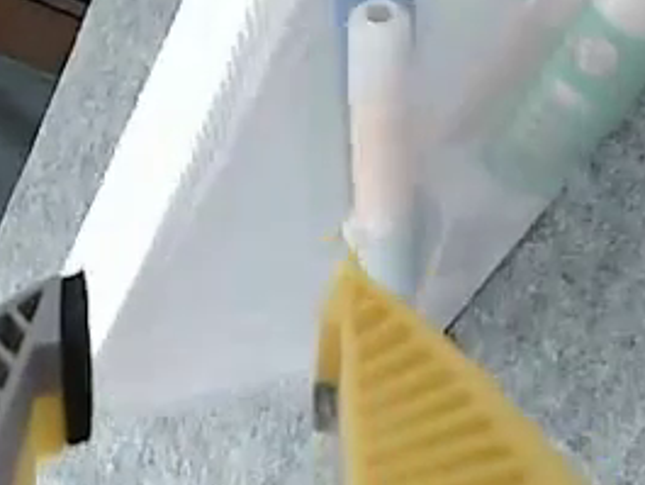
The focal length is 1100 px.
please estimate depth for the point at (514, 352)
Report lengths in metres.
0.304 m
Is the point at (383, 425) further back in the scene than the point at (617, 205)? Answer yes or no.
no
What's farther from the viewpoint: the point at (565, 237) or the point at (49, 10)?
the point at (49, 10)
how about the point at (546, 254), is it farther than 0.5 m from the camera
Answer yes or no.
no
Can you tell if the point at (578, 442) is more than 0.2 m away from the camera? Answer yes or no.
yes
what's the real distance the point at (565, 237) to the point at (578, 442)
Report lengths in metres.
0.051 m
